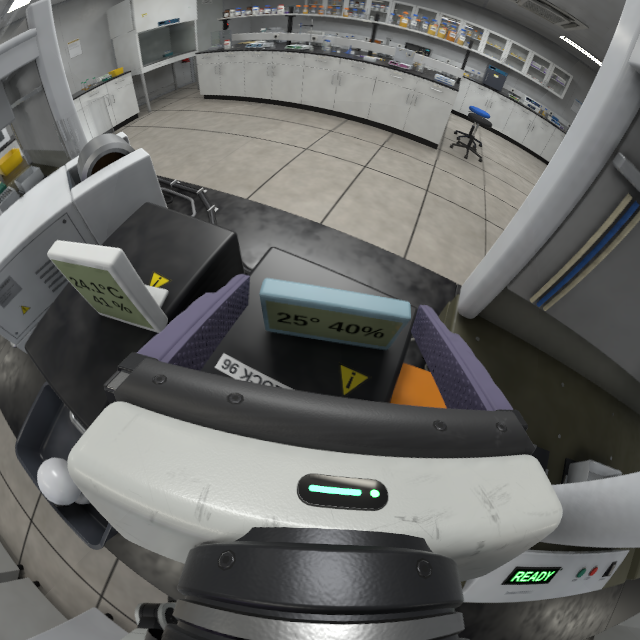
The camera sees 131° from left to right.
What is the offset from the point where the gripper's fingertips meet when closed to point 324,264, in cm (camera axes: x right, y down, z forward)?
(-0.1, -9.6, 32.6)

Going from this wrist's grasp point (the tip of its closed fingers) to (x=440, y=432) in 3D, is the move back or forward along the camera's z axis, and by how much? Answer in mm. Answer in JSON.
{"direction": "back", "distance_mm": 138}

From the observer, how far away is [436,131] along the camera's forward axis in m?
2.48

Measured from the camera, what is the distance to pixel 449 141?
2977mm

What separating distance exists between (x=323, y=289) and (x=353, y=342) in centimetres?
5.8

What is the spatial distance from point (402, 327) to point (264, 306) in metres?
0.10

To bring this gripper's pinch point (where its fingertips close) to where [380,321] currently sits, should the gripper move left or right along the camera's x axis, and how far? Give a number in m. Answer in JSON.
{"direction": "right", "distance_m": 0.031}

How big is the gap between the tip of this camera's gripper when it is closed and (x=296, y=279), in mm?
64

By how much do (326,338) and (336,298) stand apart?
49mm

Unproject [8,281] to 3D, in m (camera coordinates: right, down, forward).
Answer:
(-0.444, -0.055, 0.214)

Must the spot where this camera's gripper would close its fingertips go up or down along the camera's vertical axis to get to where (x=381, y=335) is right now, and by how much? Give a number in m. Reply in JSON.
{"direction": "down", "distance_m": 0.024}

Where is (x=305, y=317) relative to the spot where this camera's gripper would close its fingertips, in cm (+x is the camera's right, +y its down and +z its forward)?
(-2.0, 1.0, -1.1)

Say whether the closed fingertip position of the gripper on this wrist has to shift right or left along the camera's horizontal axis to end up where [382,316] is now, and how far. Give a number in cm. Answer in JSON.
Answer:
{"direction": "right", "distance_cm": 3.2}

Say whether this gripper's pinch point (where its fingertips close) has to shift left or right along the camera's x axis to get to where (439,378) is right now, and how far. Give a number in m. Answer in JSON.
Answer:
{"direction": "right", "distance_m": 0.058}

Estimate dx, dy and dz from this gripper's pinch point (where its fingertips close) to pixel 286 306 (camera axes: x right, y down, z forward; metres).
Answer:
(-0.033, 0.003, -0.020)

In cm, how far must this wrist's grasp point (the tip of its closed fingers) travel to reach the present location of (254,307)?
7.4

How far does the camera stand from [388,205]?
6.542ft

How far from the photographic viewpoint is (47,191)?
0.26m

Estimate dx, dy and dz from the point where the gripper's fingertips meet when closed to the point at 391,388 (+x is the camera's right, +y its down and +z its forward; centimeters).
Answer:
(4.7, 6.7, 0.7)

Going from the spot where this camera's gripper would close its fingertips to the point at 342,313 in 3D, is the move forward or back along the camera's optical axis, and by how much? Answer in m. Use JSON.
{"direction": "back", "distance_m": 0.022}
